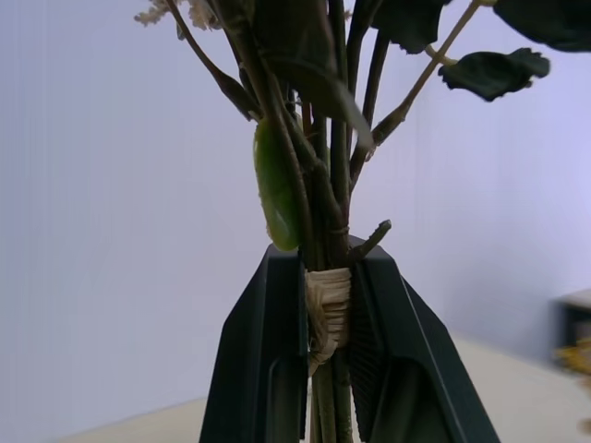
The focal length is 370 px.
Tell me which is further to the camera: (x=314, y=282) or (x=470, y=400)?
(x=314, y=282)

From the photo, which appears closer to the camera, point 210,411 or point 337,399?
point 210,411

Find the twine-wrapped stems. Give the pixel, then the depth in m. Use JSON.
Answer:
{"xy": [328, 309], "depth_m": 0.078}

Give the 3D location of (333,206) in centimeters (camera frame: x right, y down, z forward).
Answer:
(0.8, -0.4, 7.7)

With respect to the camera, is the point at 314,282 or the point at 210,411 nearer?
the point at 210,411

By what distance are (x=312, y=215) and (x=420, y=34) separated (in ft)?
0.17

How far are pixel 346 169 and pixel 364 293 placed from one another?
26 mm

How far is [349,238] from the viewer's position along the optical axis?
85 millimetres

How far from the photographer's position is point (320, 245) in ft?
0.27

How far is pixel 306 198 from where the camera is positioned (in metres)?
0.08

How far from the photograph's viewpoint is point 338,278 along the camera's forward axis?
0.258 feet

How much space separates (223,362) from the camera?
62 mm

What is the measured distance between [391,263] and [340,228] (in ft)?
0.04

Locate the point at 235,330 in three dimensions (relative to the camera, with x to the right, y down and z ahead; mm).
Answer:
(-10, 19, 65)

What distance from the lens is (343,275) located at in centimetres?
7.9

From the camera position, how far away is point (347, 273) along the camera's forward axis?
0.08 metres

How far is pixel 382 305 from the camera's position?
0.221 feet
